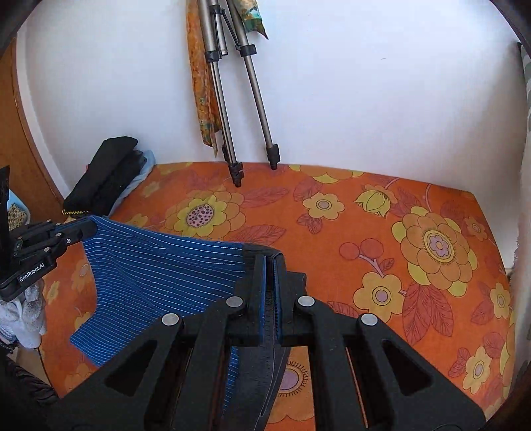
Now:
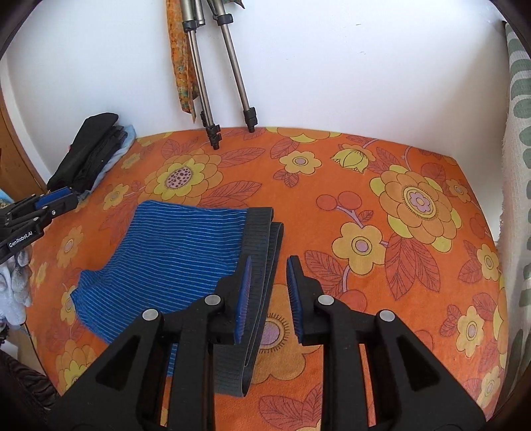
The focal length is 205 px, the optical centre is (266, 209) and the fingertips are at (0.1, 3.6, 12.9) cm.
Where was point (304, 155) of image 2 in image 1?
[328, 198]
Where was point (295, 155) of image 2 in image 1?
[318, 198]
